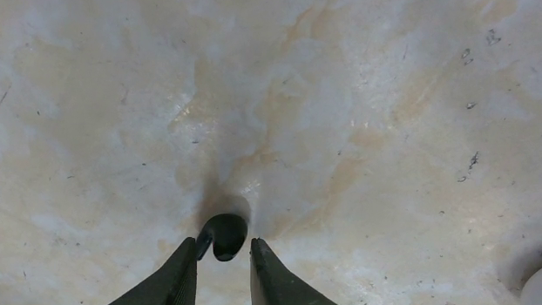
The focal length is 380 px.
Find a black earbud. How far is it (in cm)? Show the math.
Position in the image: (227, 230)
Edge pixels: (197, 237), (246, 237)
Apparent span = 246 - 197 = 49 px
Real span ≈ 2.1 cm
Distance from the camera = focal length · real span / apparent span = 380 · 2.1 / 49 = 16.3 cm
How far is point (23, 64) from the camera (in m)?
0.129
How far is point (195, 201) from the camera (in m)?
0.150
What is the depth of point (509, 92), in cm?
10.9
